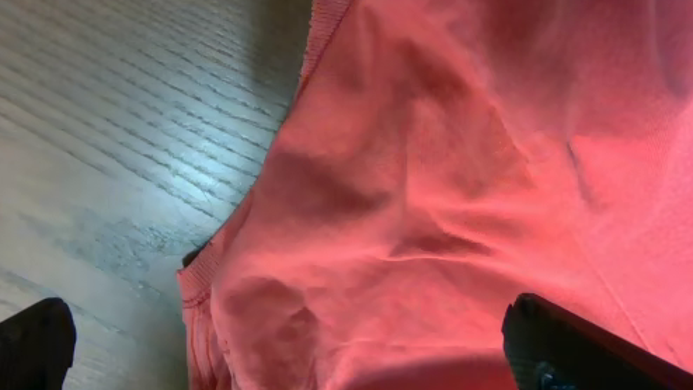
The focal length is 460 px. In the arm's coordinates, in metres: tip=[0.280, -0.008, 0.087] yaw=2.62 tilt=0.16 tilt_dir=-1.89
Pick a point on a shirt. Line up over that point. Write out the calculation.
Shirt: pixel (498, 159)
Spot straight below the gripper: (293, 187)
Gap right in the image ~ 0.071 m
Gap up in the image ~ 0.014 m
Image right, in the arm's axes = (cos(yaw), sin(yaw)) = (cos(2.62), sin(2.62)) = (-0.867, 0.498)
Image up, in the arm's axes = (-sin(yaw), cos(yaw)) = (-0.498, -0.867)
Move = gap right * image right + gap up * image up = 0.071 * (-0.867, 0.498) + 0.014 * (-0.498, -0.867) = (-0.069, 0.023) m
Goal = tip + move = (0.280, -0.008) + (-0.069, 0.023) = (0.211, 0.015) m
Distance to move = sqrt((-0.069)**2 + 0.023**2) = 0.073 m
Lined up before moving (within 0.02 m)? 0.073 >= 0.02, so no
